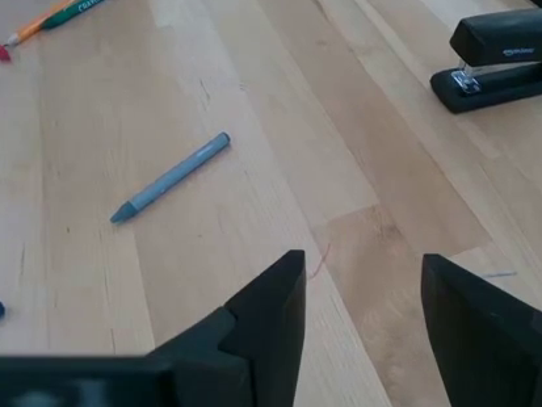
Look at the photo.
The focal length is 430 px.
Work out which of the spot at pixel (540,256) and the spot at pixel (163,96) is closer to the camera.
=> I'd say the spot at pixel (540,256).
Work out which of the spot at pixel (407,146) and the spot at pixel (72,314) is closer to the camera.
=> I'd say the spot at pixel (72,314).
Work out which of the spot at pixel (160,217) and the spot at pixel (164,22) is closer to the camera.
=> I'd say the spot at pixel (160,217).
Estimate how far from the lens the spot at pixel (13,259) is.
=> Estimated at 9.6 inches.
